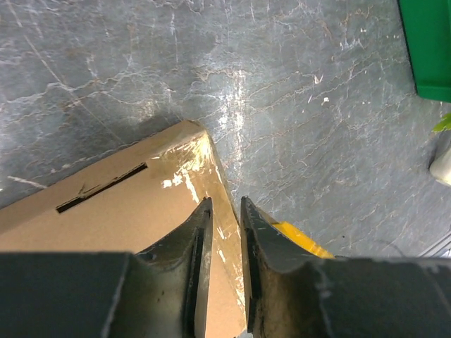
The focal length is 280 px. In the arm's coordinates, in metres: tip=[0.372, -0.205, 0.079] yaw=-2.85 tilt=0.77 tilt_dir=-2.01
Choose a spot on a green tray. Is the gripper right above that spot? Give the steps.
Green tray: pixel (425, 17)
Spot straight below the gripper: (197, 186)
Offset right in the picture ≈ 0.257 m
Offset up in the picture ≈ 0.120 m
Picture right, in the arm's axes = (cos(yaw), sin(yaw)) = (cos(-2.85), sin(-2.85)) = (-0.958, -0.287)
Picture up, in the arm's axes = (-sin(yaw), cos(yaw)) = (0.287, -0.958)
Move = offset right × picture right + offset up × picture up = 0.257 × (-0.958, -0.287) + 0.120 × (0.287, -0.958) = (-0.212, -0.189) m
Goal = tip + move = (0.372, -0.205) + (-0.212, -0.189) = (0.160, -0.394) m
Length of the move = √((-0.212)² + (-0.189)²) = 0.284 m
Lined up (within 0.02 m)? 0.284 ≥ 0.02, so no
